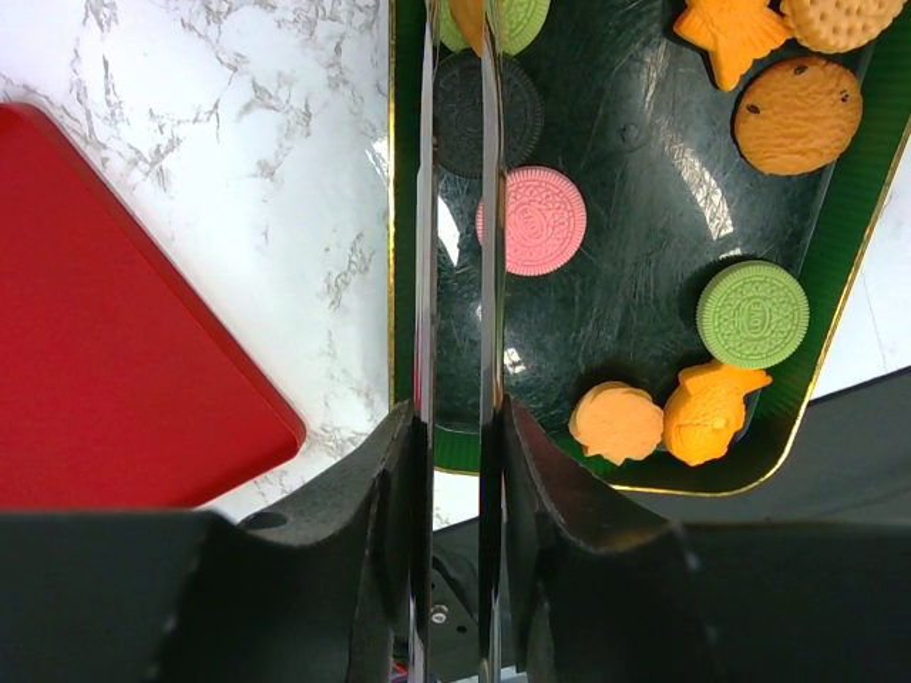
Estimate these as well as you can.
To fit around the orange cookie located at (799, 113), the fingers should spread 0.044 meters.
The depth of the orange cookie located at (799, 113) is 0.201 meters.
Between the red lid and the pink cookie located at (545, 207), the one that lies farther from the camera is the red lid.
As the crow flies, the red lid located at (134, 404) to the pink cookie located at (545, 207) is 0.234 meters.
